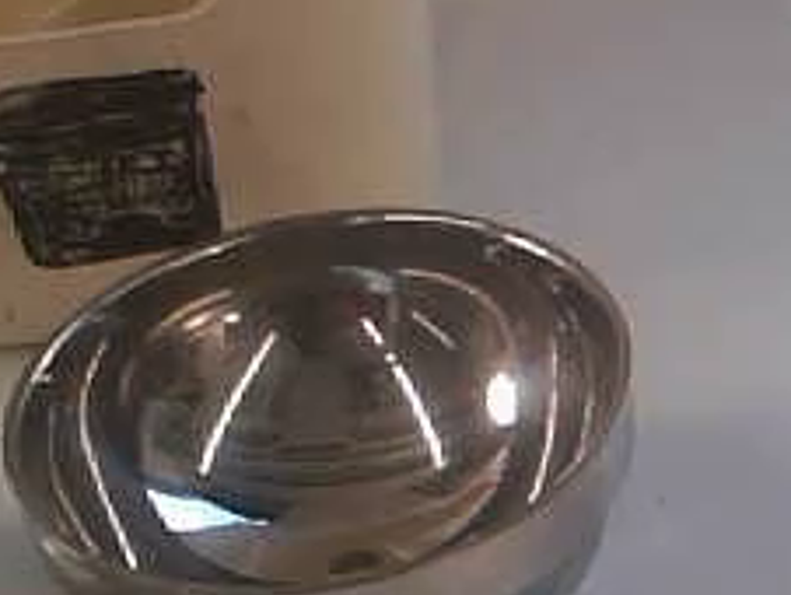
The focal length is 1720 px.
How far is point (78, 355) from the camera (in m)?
0.366
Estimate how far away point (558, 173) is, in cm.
52.5
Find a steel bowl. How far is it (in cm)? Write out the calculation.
Location: (320, 435)
Endpoints: (5, 455), (624, 455)
Apparent size = 624 − 5 = 619 px
True size ≈ 12.1 cm
Depth = focal length × true size / apparent size = 1720 × 12.1 / 619 = 33.6 cm
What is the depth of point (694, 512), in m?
0.394
